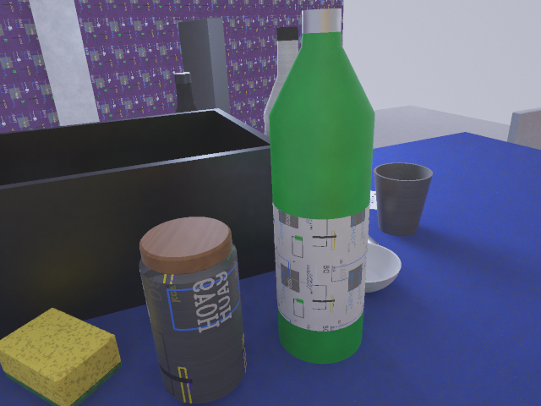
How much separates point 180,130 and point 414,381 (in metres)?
0.54

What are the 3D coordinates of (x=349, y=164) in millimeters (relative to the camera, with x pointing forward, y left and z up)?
(314, -62, 30)

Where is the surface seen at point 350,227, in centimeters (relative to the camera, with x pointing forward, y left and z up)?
(33.7, -6.7, -2.0)

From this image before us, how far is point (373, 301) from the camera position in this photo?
474 millimetres

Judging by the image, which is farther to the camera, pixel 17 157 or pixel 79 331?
pixel 17 157

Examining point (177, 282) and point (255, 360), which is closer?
point (177, 282)

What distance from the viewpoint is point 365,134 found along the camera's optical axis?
31.4 centimetres

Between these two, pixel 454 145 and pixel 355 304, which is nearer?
pixel 355 304

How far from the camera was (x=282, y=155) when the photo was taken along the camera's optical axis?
0.32m

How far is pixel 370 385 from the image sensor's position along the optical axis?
36.4 cm

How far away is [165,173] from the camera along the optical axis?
17.34 inches

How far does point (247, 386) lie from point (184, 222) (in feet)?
0.53

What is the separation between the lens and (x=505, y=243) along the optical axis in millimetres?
584

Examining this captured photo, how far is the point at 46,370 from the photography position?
34.3 cm

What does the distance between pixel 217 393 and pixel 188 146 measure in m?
0.48

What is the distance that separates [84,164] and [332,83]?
0.52 m

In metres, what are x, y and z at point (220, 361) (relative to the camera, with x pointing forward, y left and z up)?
(0.337, 0.042, -0.133)

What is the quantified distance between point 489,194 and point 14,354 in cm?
76.1

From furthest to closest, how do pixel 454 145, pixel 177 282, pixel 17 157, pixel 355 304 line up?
pixel 454 145 → pixel 17 157 → pixel 355 304 → pixel 177 282

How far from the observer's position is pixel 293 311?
0.38 metres

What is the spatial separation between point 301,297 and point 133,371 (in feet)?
0.59

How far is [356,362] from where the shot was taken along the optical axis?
1.279 ft

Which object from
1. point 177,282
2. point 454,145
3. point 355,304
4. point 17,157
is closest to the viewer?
point 177,282
